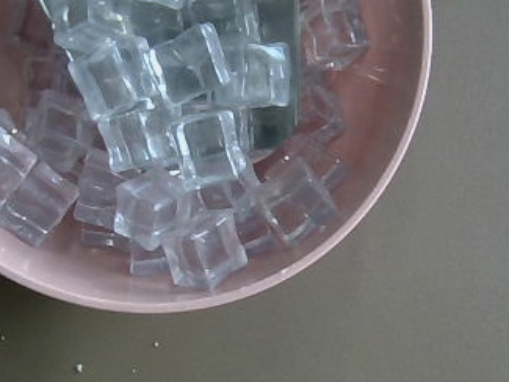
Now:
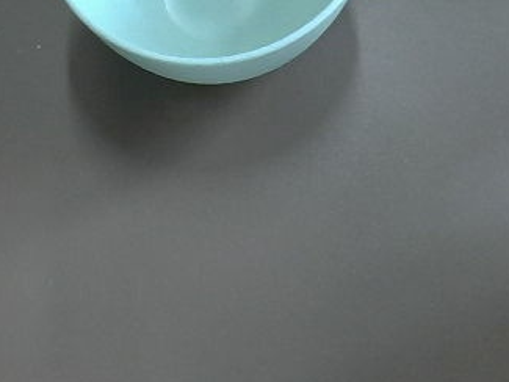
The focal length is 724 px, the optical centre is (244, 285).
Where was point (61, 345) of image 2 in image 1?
out of view
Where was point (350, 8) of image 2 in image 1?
out of view
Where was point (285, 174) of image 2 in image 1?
out of view
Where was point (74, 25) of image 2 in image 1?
out of view
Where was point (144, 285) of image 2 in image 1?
out of view
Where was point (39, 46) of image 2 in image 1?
out of view
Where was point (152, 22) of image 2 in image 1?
out of view
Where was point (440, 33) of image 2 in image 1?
out of view
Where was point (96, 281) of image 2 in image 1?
out of view
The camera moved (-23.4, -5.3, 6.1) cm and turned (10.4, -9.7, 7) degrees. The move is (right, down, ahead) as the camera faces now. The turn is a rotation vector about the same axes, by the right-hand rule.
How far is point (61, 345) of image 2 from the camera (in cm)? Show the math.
In image 1: out of view, so can't triangulate
Estimated depth ≈ 32.2 cm
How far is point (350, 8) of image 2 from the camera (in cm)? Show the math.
In image 1: out of view, so can't triangulate
Estimated depth ≈ 34.3 cm
